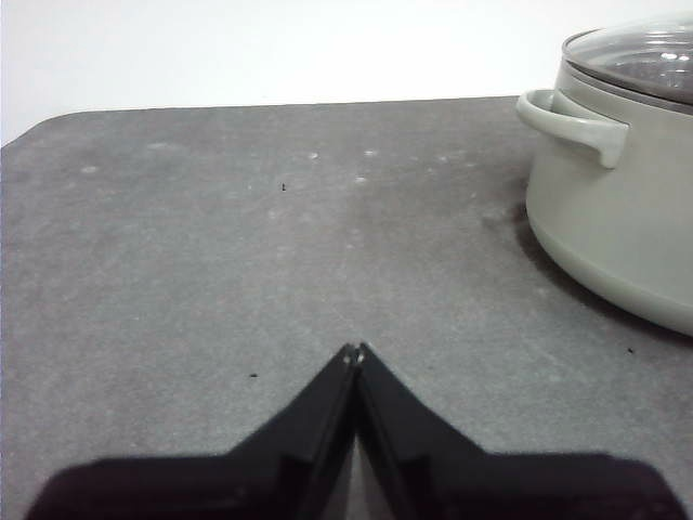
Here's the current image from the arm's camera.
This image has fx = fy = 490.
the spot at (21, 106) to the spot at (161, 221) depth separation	27 cm
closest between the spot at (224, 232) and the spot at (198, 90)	The spot at (224, 232)
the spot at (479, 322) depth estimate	32 cm
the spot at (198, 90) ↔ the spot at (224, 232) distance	39 cm
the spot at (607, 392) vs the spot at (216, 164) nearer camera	The spot at (607, 392)
